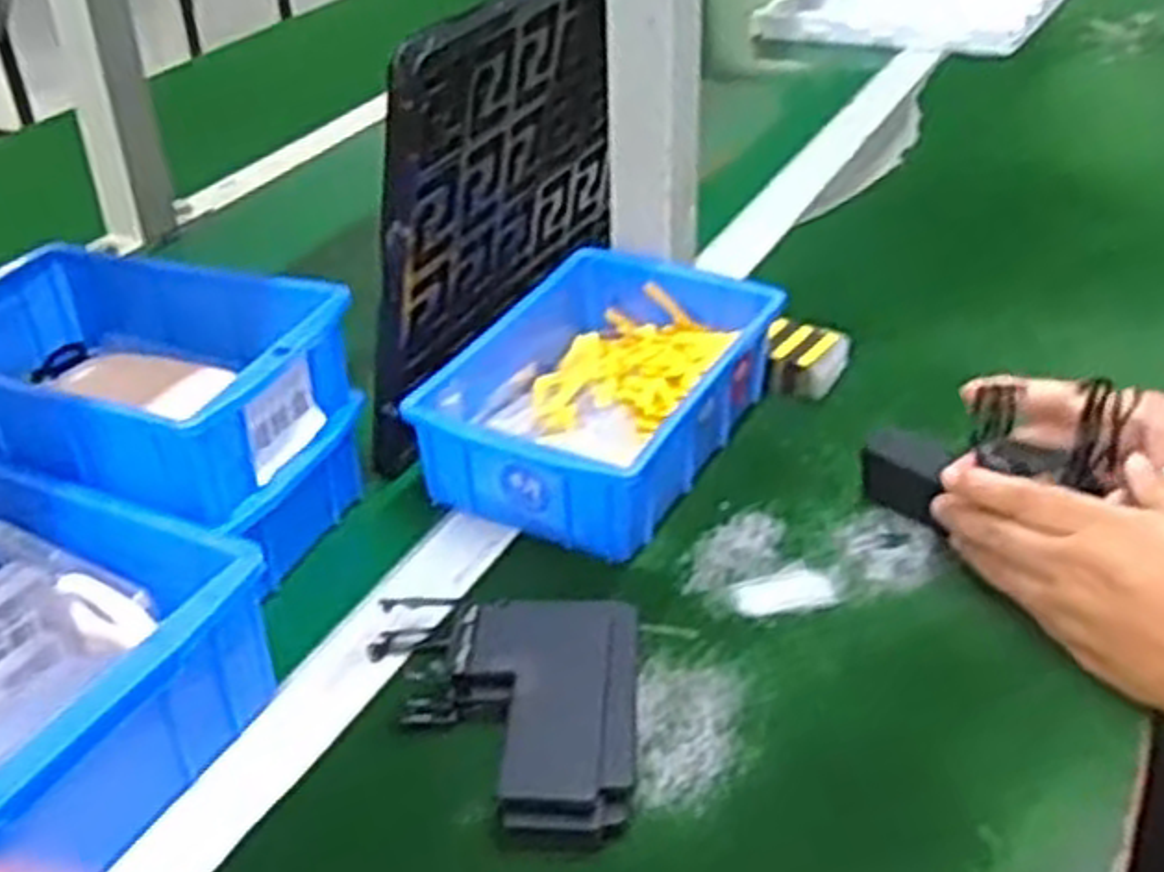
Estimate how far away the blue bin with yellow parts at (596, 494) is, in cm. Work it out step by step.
Edges: (429, 497), (786, 294)
Actual span ≈ 23.0 cm
Apparent span = √((786 - 429)² + (497 - 294)²) = 411 px
Focal length ≈ 1230 px
Distance = focal length × actual span / apparent span = 1230 × 23.0 / 411 = 68.8 cm
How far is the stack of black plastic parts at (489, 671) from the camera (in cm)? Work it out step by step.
Edges: (369, 652), (639, 652)
Actual span ≈ 11.4 cm
Apparent span = 639 - 369 = 270 px
Distance = focal length × actual span / apparent span = 1230 × 11.4 / 270 = 51.9 cm
